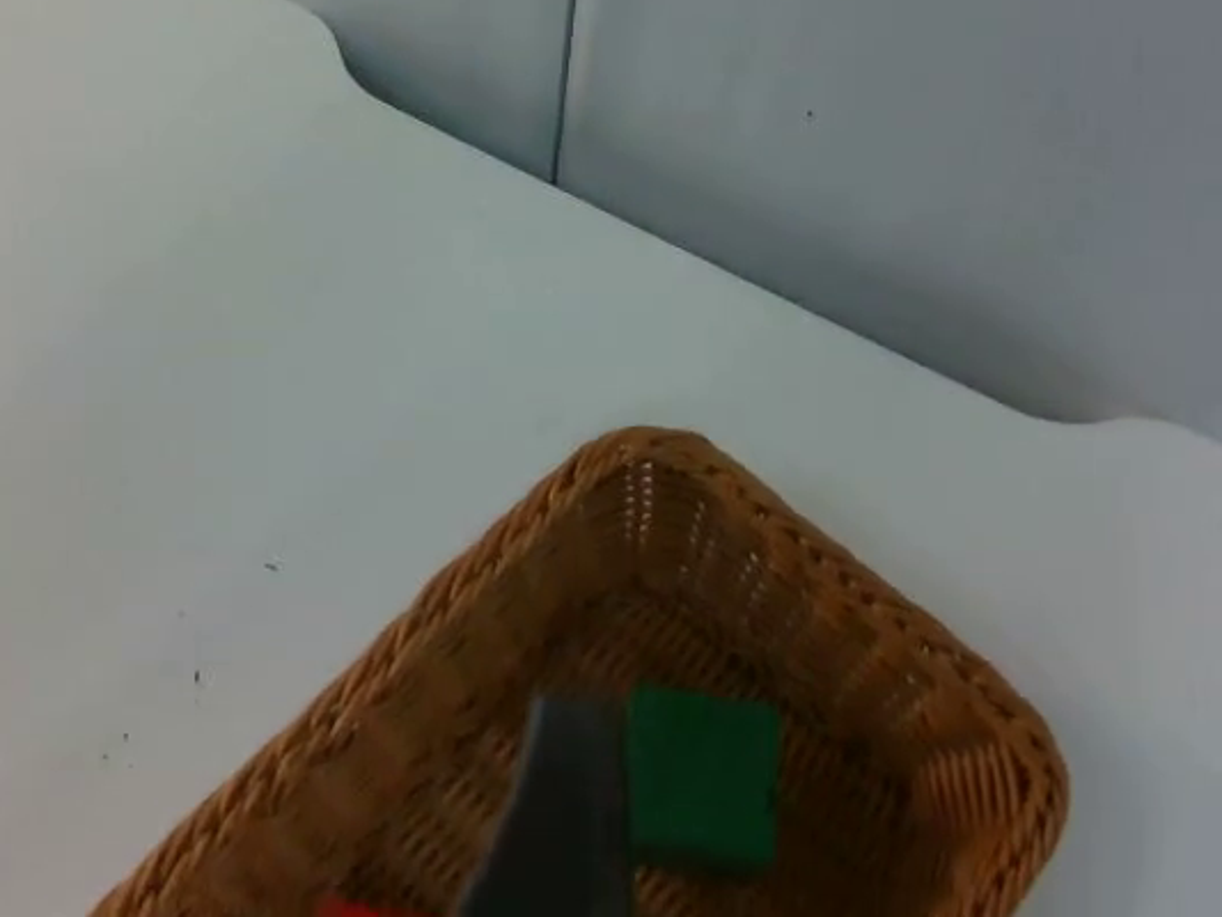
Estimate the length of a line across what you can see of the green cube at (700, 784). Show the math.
Physical span: about 5.3 cm
Opposite edges: (696, 867), (705, 695)
Apparent span = sqrt((705 - 696)^2 + (867 - 695)^2) = 172 px
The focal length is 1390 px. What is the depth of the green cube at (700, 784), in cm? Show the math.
Depth = focal length * physical span / apparent span = 1390 * 5.3 / 172 = 42.8 cm
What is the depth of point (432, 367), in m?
0.58
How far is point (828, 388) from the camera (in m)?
0.58
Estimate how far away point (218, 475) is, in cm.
56.0
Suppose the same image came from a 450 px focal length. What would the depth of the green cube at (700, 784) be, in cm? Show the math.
Depth = focal length * physical span / apparent span = 450 * 5.3 / 172 = 13.9 cm
